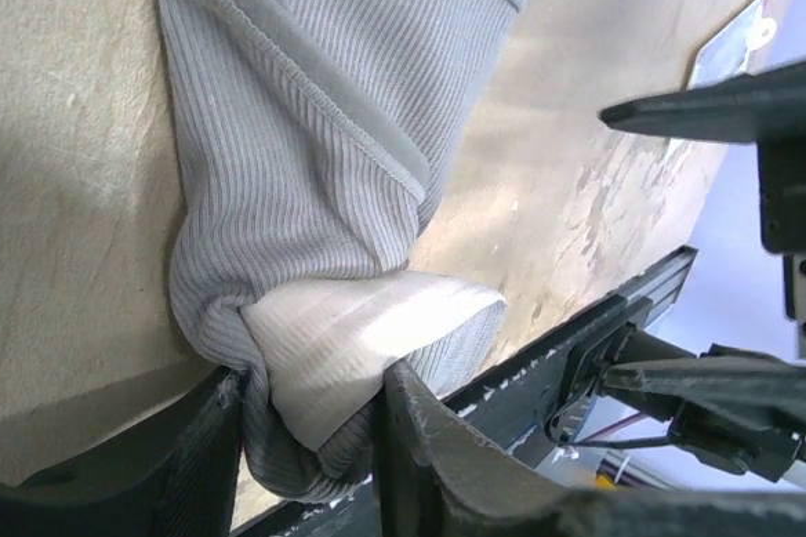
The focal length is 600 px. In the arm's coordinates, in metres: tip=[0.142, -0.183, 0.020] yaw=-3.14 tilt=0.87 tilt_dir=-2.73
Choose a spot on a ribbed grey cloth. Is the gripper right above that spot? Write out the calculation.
Ribbed grey cloth: pixel (336, 25)
Going straight down, the gripper lands at: (261, 328)
Gap right in the image ≈ 0.013 m
Gap up in the image ≈ 0.077 m
Image right, in the arm's axes = (cos(yaw), sin(yaw)) = (cos(-3.14), sin(-3.14)) = (-1.000, -0.002)
Image up, in the arm's axes = (-sin(yaw), cos(yaw)) = (0.002, -1.000)
Move = gap right × image right + gap up × image up = 0.013 × (-1.000, -0.002) + 0.077 × (0.002, -1.000) = (-0.013, -0.077) m
Target = tip + move = (0.142, -0.183) + (-0.013, -0.077) = (0.129, -0.260) m
Distance to move = √((-0.013)² + (-0.077)²) = 0.078 m
Lined up (within 0.02 m)? 0.078 ≥ 0.02, so no
